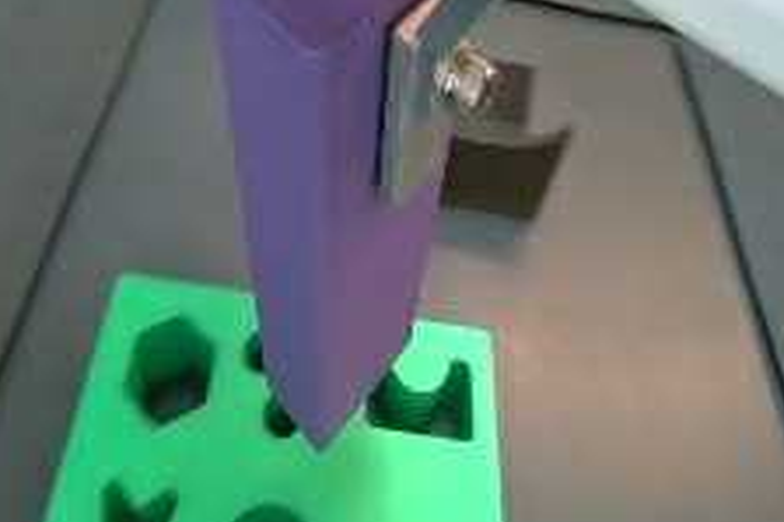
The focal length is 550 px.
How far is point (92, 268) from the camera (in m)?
0.392
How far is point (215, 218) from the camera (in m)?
0.421
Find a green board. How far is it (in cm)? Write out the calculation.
Location: (180, 471)
Opposite edges: (57, 483), (498, 483)
Size in the image = 498 - 57 = 441 px
Actual size ~ 22.8 cm
Distance = focal length * actual size / size in the image = 550 * 22.8 / 441 = 28.4 cm
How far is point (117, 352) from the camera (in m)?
0.311
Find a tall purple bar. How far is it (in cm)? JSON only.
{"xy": [337, 271], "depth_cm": 15.4}
